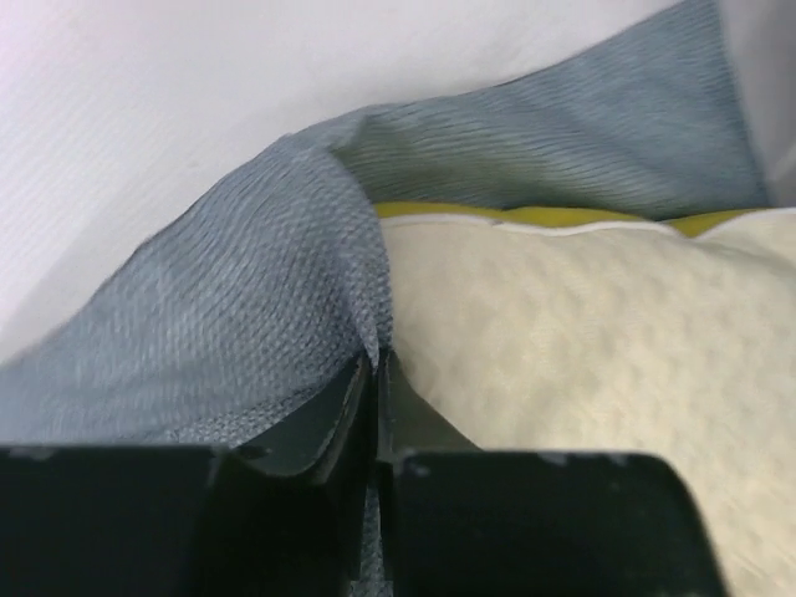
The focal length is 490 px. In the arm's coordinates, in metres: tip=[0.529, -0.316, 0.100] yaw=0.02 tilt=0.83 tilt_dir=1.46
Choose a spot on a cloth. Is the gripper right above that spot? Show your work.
Cloth: pixel (236, 311)
Spot straight below the gripper: (364, 333)
Error right in the image ~ -0.044 m
Error up in the image ~ 0.015 m
Image right, in the arm's axes = (cos(yaw), sin(yaw)) = (cos(0.02), sin(0.02)) = (1.000, 0.020)
Image up, in the arm's axes = (-sin(yaw), cos(yaw)) = (-0.020, 1.000)
Move = error right * image right + error up * image up = -0.044 * (1.000, 0.020) + 0.015 * (-0.020, 1.000) = (-0.044, 0.014) m
Target = tip + move = (0.529, -0.316) + (-0.044, 0.014) = (0.485, -0.302) m
Distance to move = sqrt((-0.044)**2 + 0.014**2) = 0.046 m
Lined up (within 0.02 m)? 0.046 >= 0.02, so no
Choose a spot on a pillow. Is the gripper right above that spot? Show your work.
Pillow: pixel (556, 328)
Spot straight below the gripper: (364, 333)
Error right in the image ~ 0.063 m
Error up in the image ~ 0.008 m
Image right, in the arm's axes = (cos(yaw), sin(yaw)) = (cos(0.02), sin(0.02)) = (1.000, 0.020)
Image up, in the arm's axes = (-sin(yaw), cos(yaw)) = (-0.020, 1.000)
Move = error right * image right + error up * image up = 0.063 * (1.000, 0.020) + 0.008 * (-0.020, 1.000) = (0.063, 0.009) m
Target = tip + move = (0.529, -0.316) + (0.063, 0.009) = (0.592, -0.307) m
Distance to move = sqrt(0.063**2 + 0.009**2) = 0.064 m
Lined up (within 0.02 m)? 0.064 >= 0.02, so no
